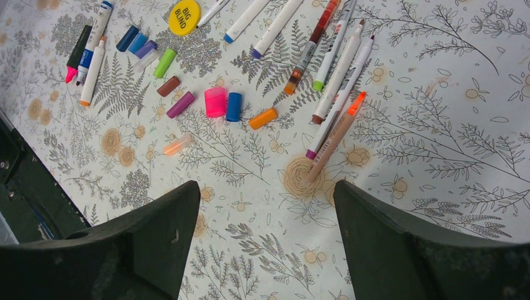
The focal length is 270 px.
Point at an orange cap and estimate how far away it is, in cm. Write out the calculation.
Pixel: (263, 119)
Edges: (250, 126), (276, 111)
Span in pixels = √((276 - 250)² + (126 - 111)²) = 30 px
Physical span ≈ 3.2 cm
Distance from the camera = focal length × physical span / span in pixels = 270 × 3.2 / 30 = 28.8 cm
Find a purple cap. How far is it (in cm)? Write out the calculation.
Pixel: (180, 105)
Edges: (169, 117), (192, 94)
Span in pixels = √((192 - 169)² + (117 - 94)²) = 33 px
Physical span ≈ 4.2 cm
Distance from the camera = focal length × physical span / span in pixels = 270 × 4.2 / 33 = 34.4 cm
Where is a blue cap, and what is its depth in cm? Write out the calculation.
Pixel: (234, 107)
Edges: (232, 121), (235, 92)
Span in pixels = √((235 - 232)² + (121 - 92)²) = 29 px
Physical span ≈ 3.2 cm
Distance from the camera = focal length × physical span / span in pixels = 270 × 3.2 / 29 = 29.8 cm
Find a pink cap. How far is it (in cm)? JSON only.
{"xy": [215, 102], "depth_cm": 30.9}
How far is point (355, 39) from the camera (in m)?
0.260
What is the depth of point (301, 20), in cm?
29.6
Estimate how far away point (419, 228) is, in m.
0.081
